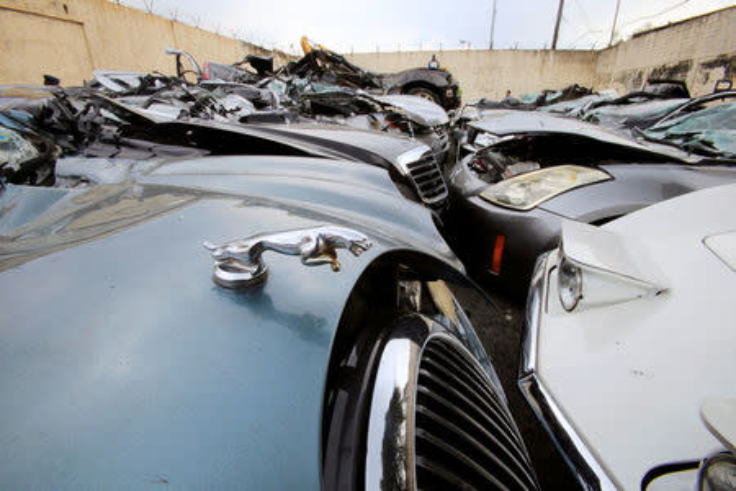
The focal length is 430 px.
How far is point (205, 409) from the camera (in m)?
0.674
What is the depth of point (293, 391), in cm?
70.6
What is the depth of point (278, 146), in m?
1.790
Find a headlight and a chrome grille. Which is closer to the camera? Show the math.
Headlight: pixel (540, 185), depth ≈ 175.1 cm
Chrome grille: pixel (427, 179), depth ≈ 217.2 cm
Depths: 175.1 < 217.2
Closer to the camera: headlight
